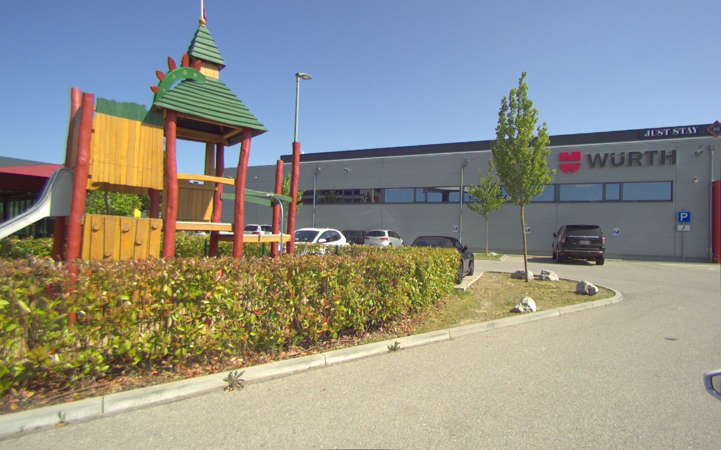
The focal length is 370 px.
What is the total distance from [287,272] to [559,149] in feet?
79.5

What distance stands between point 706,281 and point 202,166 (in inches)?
589

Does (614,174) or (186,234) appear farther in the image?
(614,174)

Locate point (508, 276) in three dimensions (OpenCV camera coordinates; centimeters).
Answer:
(456, 148, 1162)

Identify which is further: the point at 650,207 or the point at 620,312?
the point at 650,207

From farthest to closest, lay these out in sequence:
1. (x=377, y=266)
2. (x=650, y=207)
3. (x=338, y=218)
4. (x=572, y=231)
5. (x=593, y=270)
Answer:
(x=338, y=218) > (x=650, y=207) > (x=572, y=231) > (x=593, y=270) > (x=377, y=266)

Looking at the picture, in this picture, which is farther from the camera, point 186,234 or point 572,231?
point 572,231

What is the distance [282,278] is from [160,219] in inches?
125

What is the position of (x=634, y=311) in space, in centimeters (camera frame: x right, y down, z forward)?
(519, 154, 708)

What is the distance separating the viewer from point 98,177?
5532 mm

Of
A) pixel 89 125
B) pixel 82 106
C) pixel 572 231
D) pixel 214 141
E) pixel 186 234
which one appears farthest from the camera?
pixel 572 231

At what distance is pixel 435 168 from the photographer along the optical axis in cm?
2685

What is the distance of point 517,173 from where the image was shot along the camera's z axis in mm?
10415

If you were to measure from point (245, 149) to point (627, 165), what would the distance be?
2378 centimetres

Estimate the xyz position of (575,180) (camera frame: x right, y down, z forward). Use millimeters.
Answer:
(13393, -2890, 23277)

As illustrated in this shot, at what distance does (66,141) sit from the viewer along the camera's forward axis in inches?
244

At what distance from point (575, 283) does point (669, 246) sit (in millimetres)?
17381

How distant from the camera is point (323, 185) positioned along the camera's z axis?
30.6 metres

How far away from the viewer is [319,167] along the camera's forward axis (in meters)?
30.8

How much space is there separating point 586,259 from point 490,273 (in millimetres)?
9687

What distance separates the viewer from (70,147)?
6008 mm

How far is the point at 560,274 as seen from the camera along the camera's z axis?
1193cm

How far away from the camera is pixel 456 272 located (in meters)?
10.3
